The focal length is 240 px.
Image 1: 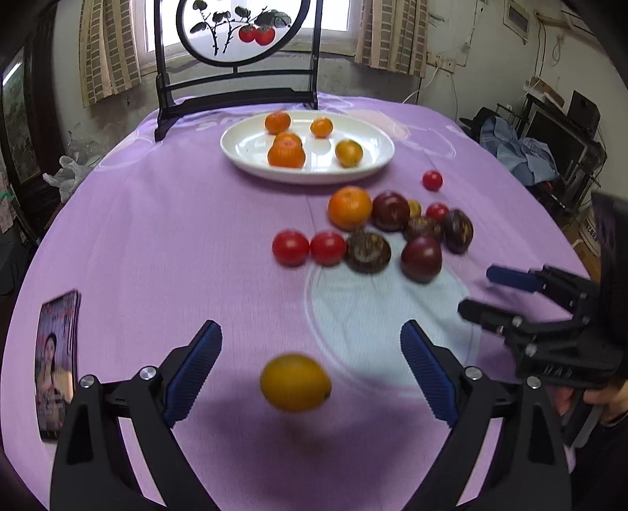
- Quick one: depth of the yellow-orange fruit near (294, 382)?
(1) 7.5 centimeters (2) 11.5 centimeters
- 2
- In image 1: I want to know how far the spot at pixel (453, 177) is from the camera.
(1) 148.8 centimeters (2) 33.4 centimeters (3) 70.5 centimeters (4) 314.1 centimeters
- 2
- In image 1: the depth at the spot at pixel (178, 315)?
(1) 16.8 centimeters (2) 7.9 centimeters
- 1
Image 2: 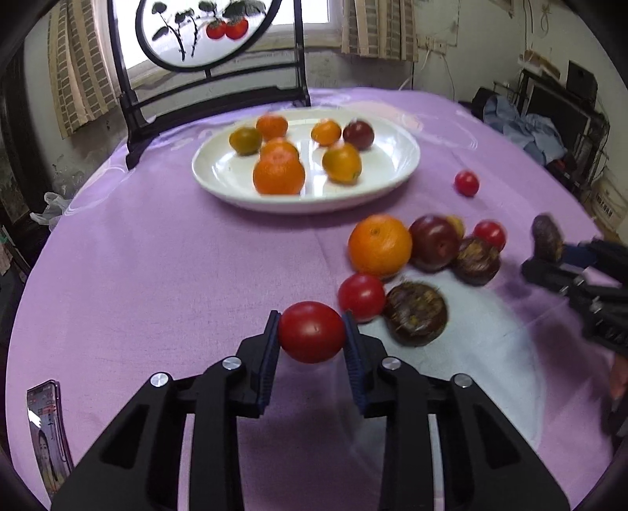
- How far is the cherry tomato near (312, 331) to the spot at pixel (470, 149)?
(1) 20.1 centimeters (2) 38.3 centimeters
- 2
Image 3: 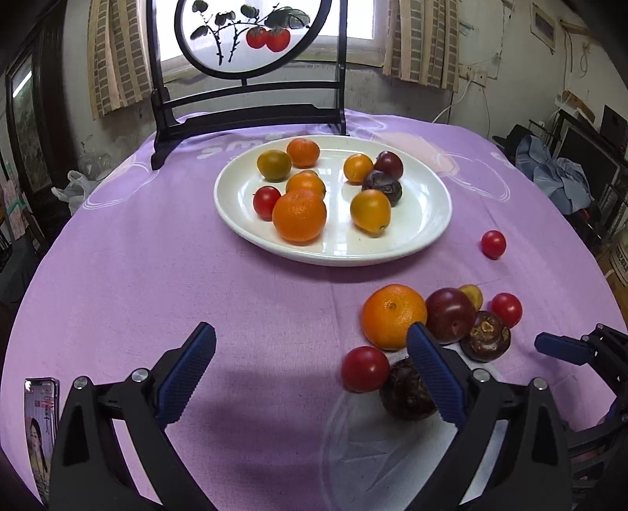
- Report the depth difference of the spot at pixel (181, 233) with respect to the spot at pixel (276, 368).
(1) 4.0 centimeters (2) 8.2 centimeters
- 2
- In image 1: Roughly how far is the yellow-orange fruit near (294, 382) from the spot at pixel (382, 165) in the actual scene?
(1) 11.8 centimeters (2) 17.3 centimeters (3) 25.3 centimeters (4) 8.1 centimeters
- 3
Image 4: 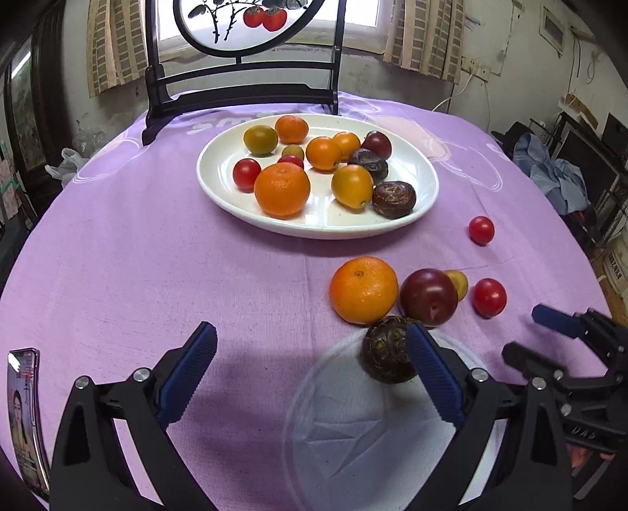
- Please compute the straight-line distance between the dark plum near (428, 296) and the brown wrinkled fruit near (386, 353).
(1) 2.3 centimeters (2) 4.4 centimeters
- 2
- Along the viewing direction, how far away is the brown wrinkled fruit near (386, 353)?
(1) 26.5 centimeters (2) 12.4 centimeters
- 2
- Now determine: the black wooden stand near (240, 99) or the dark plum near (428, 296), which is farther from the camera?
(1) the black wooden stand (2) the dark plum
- 1
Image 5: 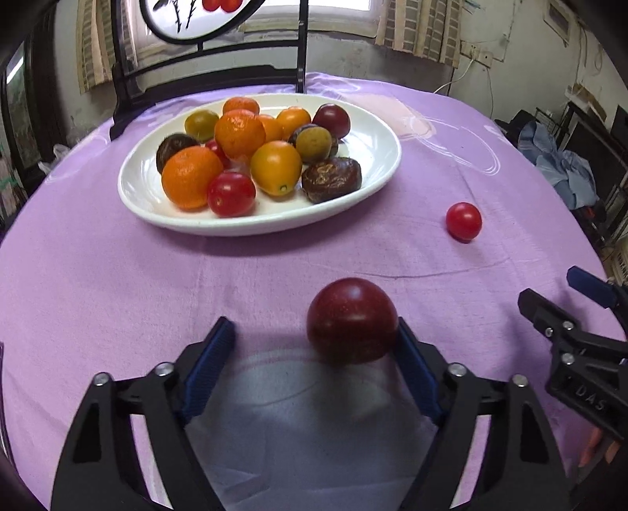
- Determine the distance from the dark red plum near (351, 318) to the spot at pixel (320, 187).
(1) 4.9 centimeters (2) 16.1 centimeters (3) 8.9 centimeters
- 3
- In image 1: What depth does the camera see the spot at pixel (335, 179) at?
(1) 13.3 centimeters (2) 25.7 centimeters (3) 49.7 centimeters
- 2
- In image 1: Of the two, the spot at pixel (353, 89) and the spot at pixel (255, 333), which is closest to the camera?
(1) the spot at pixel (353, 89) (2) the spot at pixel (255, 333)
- 2
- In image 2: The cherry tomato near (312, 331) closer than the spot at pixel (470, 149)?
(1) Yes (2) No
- 1
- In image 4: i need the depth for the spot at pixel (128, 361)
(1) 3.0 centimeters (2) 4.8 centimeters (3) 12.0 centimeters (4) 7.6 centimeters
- 3
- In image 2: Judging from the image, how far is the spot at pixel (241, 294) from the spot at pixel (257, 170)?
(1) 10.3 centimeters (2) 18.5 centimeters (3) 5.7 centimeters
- 1
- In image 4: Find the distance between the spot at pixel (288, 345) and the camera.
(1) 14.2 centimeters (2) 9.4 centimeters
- 1
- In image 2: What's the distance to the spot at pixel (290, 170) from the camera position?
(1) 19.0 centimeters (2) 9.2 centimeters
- 1
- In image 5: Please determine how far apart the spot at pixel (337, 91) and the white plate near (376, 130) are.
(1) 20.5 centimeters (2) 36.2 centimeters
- 1
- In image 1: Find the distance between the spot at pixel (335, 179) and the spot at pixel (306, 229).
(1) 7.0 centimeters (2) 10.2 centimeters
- 1
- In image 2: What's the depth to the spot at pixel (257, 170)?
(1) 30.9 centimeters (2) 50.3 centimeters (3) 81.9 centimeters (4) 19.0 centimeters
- 4
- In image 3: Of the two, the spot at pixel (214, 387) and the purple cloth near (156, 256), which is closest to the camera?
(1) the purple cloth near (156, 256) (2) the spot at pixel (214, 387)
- 2
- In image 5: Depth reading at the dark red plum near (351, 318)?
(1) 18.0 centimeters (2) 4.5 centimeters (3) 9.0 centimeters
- 3
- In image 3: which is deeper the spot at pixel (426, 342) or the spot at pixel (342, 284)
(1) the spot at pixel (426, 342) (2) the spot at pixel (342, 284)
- 2
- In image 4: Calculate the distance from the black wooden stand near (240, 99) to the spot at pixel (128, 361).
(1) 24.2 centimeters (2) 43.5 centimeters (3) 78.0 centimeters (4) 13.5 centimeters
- 2
